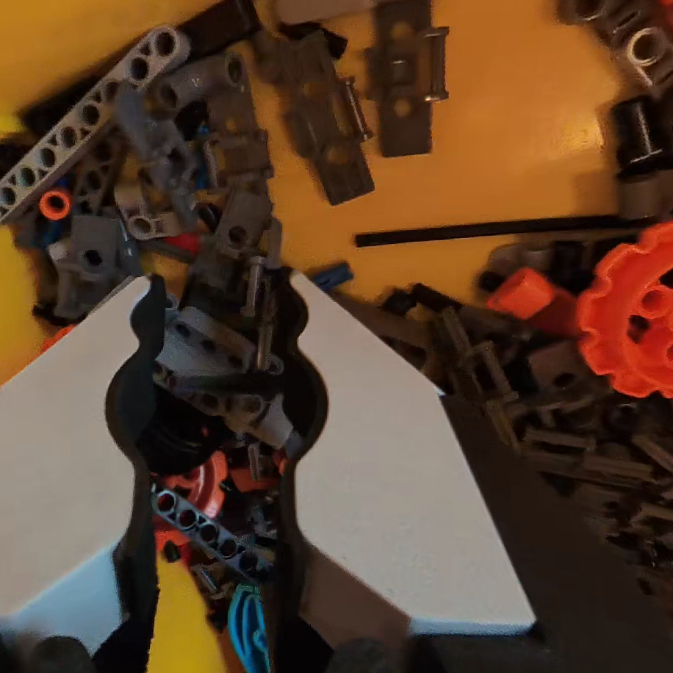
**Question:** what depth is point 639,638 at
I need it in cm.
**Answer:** Its depth is about 6.9 cm.

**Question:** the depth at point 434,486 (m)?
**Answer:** Depth: 0.083 m.

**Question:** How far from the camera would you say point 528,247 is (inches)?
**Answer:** The depth is 6.1 in.

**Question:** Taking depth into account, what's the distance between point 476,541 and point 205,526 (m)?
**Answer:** ~0.106 m

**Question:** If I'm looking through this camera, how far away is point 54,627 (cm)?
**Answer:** It's about 6.1 cm away.

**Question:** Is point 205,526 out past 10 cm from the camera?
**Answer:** Yes

